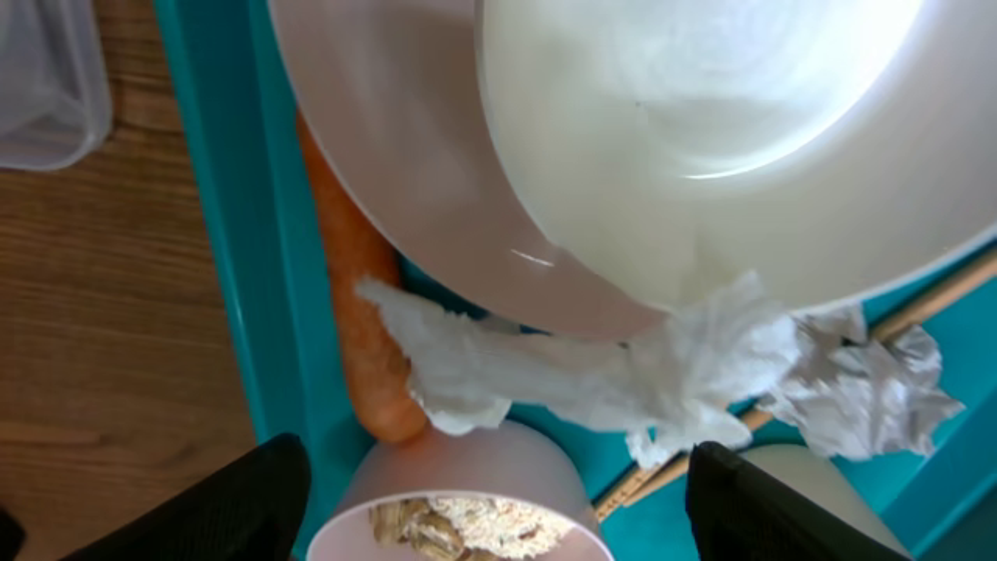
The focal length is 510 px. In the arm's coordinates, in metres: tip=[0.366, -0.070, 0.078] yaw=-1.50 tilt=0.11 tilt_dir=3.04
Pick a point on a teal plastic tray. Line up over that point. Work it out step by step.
Teal plastic tray: pixel (923, 491)
Going straight down, the gripper lands at: (502, 269)
Error right in the picture ≈ 0.192 m
Error up in the picture ≈ -0.122 m
Picture right, in the arm's axes = (cos(yaw), sin(yaw)) = (cos(-1.50), sin(-1.50)) = (0.071, -0.997)
Picture up, in the arm's axes = (-sin(yaw), cos(yaw)) = (0.997, 0.071)
Move = error right × picture right + error up × picture up = 0.192 × (0.071, -0.997) + (-0.122) × (0.997, 0.071) = (-0.108, -0.200) m
Goal = tip + move = (0.366, -0.070) + (-0.108, -0.200) = (0.258, -0.270) m
Length of the move = √((-0.108)² + (-0.200)²) = 0.227 m
Lined up before the move (within 0.02 m)? 0.227 ≥ 0.02, so no
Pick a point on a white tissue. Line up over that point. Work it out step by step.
White tissue: pixel (659, 382)
Going straight down, the gripper lands at: (502, 269)
Error right in the picture ≈ 0.037 m
Error up in the picture ≈ -0.002 m
Picture right, in the arm's axes = (cos(yaw), sin(yaw)) = (cos(-1.50), sin(-1.50)) = (0.071, -0.997)
Picture up, in the arm's axes = (-sin(yaw), cos(yaw)) = (0.997, 0.071)
Move = error right × picture right + error up × picture up = 0.037 × (0.071, -0.997) + (-0.002) × (0.997, 0.071) = (0.001, -0.037) m
Goal = tip + move = (0.366, -0.070) + (0.001, -0.037) = (0.367, -0.107) m
Length of the move = √(0.001² + (-0.037)²) = 0.037 m
Lined up before the move (within 0.02 m)? 0.037 ≥ 0.02, so no
